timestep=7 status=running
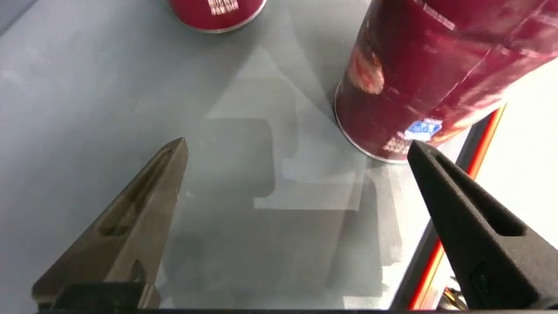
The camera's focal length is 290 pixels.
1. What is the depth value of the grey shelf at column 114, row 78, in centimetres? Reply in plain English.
Roughly 18.6cm.
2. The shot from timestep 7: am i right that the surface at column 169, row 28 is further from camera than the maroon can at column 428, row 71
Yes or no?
Yes.
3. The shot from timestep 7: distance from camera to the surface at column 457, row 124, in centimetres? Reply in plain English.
11.5cm, roughly.
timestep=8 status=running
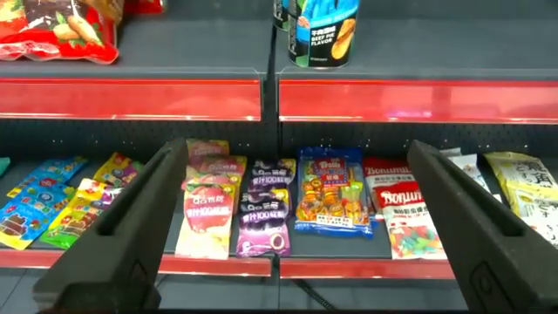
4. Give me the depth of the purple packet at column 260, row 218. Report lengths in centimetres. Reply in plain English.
Roughly 61.8cm.
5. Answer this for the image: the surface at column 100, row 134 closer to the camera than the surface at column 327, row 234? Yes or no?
No.
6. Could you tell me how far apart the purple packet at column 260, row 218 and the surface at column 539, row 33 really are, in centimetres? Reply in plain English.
roughly 52.1cm
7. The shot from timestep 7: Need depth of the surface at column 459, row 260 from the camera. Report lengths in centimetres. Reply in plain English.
9.1cm from the camera.
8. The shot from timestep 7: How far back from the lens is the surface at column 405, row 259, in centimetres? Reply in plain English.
I'd say 14.5cm.
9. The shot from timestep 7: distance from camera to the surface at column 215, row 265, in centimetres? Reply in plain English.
About 14.9cm.
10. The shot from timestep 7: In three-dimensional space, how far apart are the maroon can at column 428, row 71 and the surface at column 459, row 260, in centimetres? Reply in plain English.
Roughly 6.1cm.
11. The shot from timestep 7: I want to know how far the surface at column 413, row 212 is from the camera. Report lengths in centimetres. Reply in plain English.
Somewhere near 15.1cm.
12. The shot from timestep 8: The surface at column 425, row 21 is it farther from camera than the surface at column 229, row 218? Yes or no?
No.
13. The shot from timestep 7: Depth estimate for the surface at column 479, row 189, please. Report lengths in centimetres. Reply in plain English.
Roughly 9.3cm.
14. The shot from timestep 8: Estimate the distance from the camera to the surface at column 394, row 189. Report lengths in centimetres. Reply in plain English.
It's 63.9cm away.
